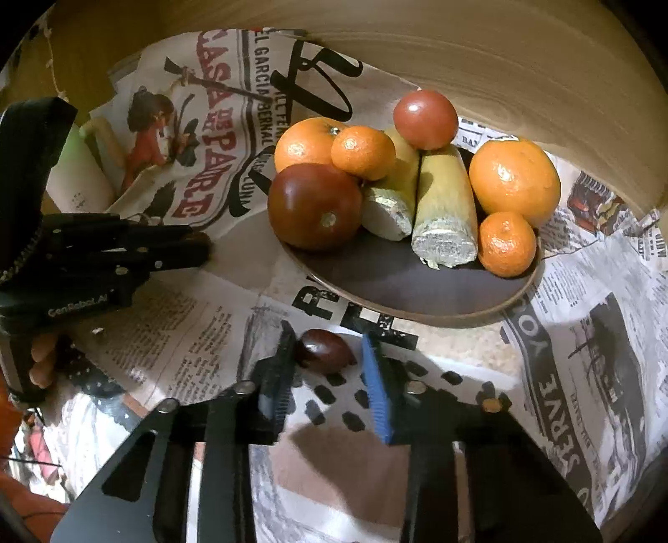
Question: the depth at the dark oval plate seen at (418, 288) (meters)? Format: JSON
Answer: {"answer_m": 0.128}

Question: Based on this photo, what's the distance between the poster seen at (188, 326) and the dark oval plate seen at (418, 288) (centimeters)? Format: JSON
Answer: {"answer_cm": 13.0}

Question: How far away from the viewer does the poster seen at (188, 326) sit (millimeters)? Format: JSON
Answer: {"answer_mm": 133}

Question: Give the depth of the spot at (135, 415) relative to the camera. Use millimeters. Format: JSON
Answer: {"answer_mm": 95}

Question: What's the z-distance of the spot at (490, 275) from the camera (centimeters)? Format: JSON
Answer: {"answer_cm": 12.5}

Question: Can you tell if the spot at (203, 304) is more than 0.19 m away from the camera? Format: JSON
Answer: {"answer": false}

